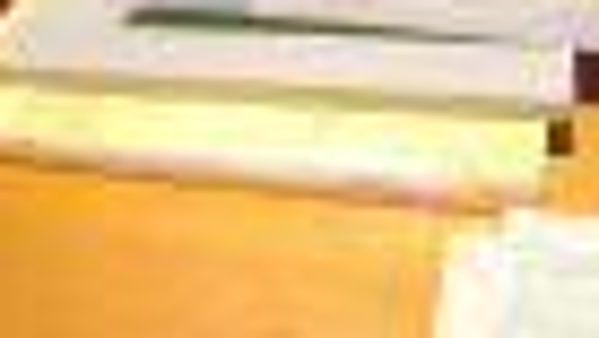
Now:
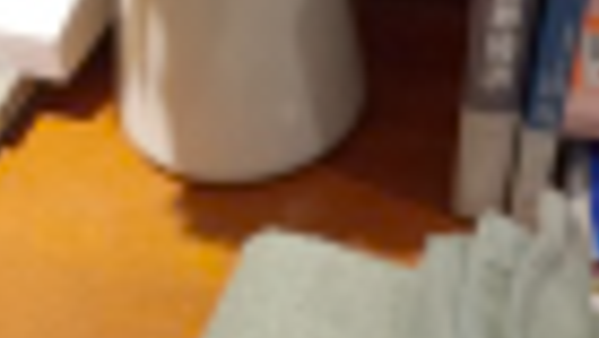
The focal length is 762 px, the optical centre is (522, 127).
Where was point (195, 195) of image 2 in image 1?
out of view
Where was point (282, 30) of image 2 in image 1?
out of view
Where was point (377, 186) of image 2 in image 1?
out of view
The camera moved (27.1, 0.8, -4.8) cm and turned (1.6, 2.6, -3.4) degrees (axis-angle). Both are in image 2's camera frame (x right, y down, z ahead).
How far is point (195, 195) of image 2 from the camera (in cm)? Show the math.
Match in image 1: out of view, so can't triangulate
Depth by eye ≈ 33.3 cm
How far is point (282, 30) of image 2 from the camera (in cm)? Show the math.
Match in image 1: out of view, so can't triangulate
Depth by eye ≈ 31.2 cm
